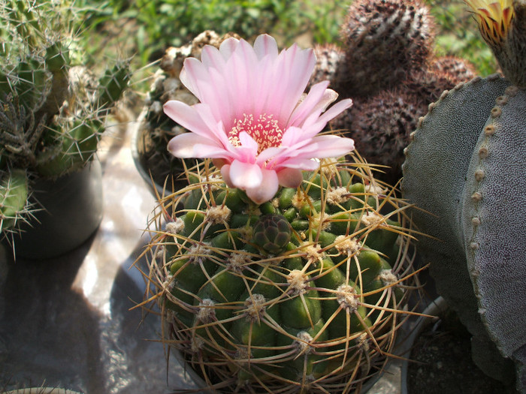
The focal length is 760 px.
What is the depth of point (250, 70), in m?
0.238
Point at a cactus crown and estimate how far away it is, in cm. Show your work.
Location: (283, 279)
Endpoints: (148, 281), (416, 279)
Size in the image = sqrt((416 - 148)**2 + (281 - 279)**2) = 268 px
Physical size ~ 9.0 cm
Distance from the camera = focal length * physical size / size in the image = 760 * 9.0 / 268 = 25.5 cm
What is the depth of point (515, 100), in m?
0.249
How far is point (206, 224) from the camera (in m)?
0.261
